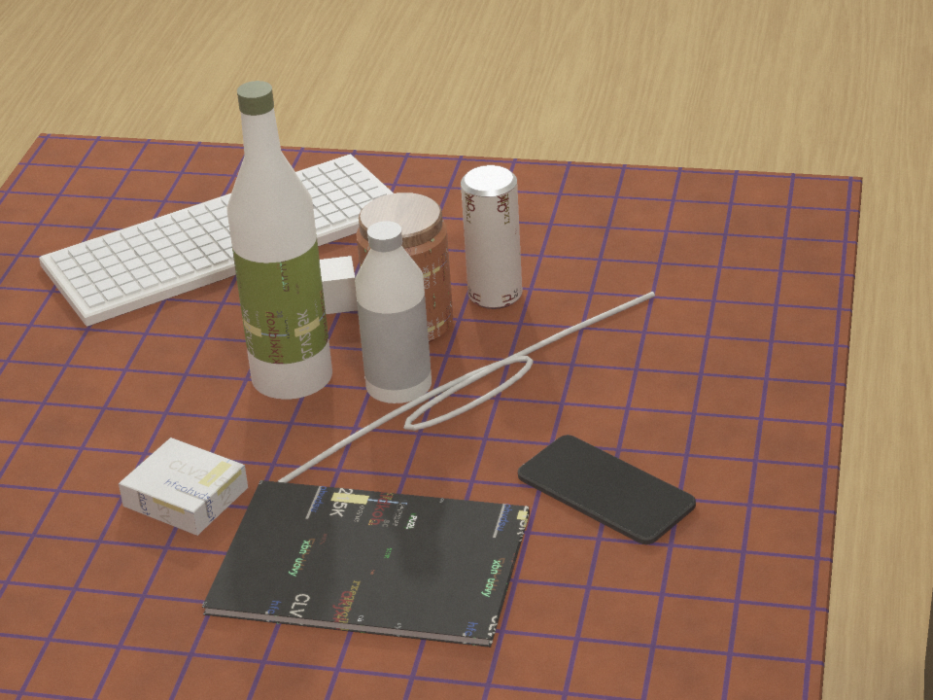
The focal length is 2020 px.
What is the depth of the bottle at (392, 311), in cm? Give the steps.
True size ≈ 6.0 cm
Opposite edges: (358, 315), (425, 309)
Size in the image = √((425 − 358)² + (315 − 309)²) = 67 px
Depth = focal length × true size ÷ size in the image = 2020 × 6.0 ÷ 67 = 180.9 cm
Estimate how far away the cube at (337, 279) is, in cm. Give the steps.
True size ≈ 5.3 cm
Opposite edges: (335, 257), (342, 311)
Size in the image = √((342 − 335)² + (311 − 257)²) = 54 px
Depth = focal length × true size ÷ size in the image = 2020 × 5.3 ÷ 54 = 198.3 cm
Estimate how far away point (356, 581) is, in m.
1.634
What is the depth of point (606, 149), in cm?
358.2
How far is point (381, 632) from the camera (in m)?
1.596
